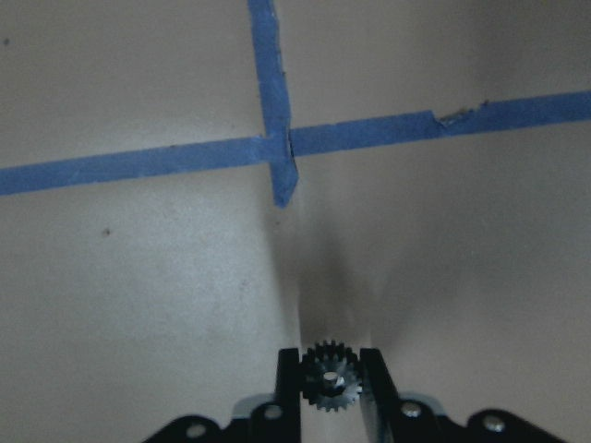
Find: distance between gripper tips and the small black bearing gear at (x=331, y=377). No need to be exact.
The small black bearing gear at (x=331, y=377) is 0.02 meters away.

